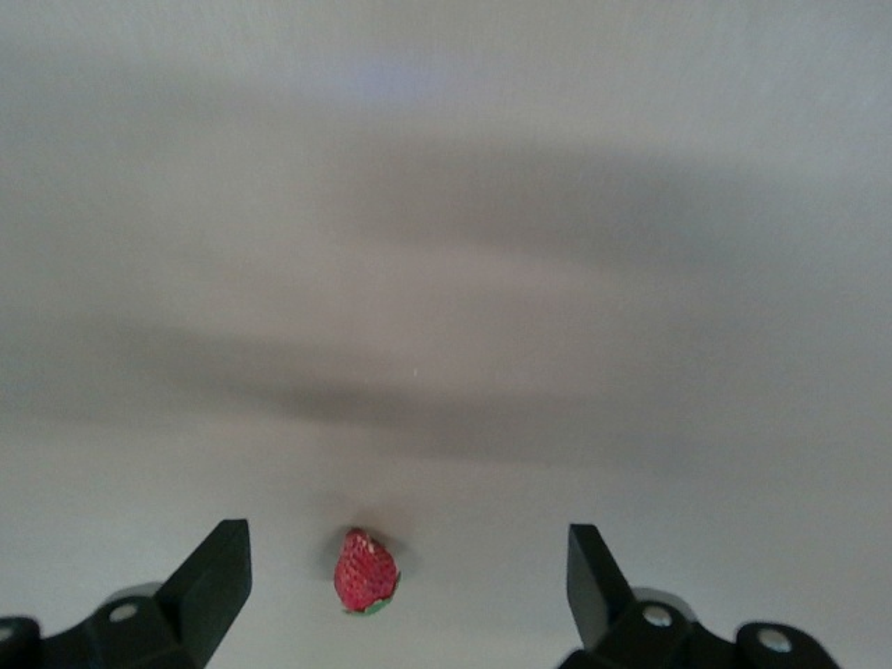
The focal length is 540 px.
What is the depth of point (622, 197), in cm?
19.9
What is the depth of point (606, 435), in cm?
24.7
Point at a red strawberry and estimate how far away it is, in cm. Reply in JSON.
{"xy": [367, 574], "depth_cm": 24.8}
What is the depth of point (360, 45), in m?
0.172
